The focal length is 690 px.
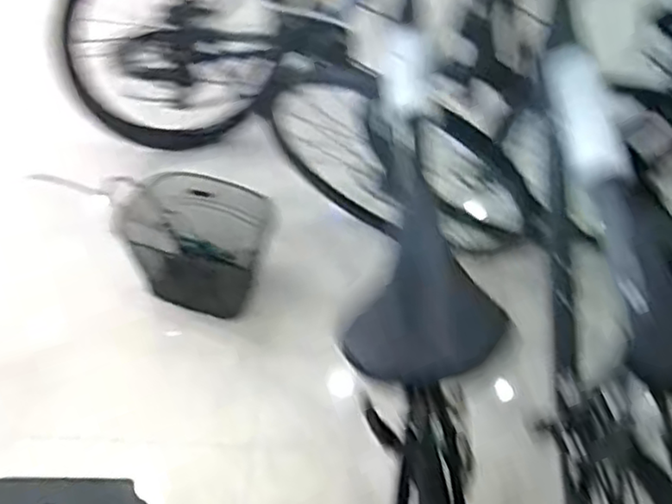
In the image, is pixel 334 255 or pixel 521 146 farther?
pixel 334 255

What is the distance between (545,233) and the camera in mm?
1659

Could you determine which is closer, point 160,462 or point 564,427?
point 564,427

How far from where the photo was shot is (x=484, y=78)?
4.539ft

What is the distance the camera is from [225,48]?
199.6cm

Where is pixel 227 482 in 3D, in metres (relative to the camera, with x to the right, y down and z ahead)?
(-0.238, 0.506, 1.501)

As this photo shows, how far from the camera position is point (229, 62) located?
2031mm

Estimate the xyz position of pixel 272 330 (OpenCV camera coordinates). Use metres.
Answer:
(-0.156, 0.191, 1.678)

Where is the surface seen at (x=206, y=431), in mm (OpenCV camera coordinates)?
(-295, 410, 1560)

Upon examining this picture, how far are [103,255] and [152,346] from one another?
0.900 feet

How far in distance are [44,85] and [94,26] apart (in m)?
0.522

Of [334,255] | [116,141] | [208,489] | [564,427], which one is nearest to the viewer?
[564,427]

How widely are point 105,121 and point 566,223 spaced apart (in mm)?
1465

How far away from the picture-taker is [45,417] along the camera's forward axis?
1527mm

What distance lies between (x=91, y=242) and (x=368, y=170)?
2.455 ft

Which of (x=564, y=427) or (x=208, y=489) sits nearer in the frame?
(x=564, y=427)

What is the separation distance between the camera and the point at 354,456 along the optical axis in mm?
1503

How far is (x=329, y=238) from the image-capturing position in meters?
1.730

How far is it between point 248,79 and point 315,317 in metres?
0.808

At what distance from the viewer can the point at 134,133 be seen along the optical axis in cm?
220.0

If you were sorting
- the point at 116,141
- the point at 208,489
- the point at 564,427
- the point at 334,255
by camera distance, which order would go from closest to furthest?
the point at 564,427 < the point at 208,489 < the point at 334,255 < the point at 116,141

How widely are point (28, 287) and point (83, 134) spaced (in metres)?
0.725

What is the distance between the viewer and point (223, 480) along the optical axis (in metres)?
1.503
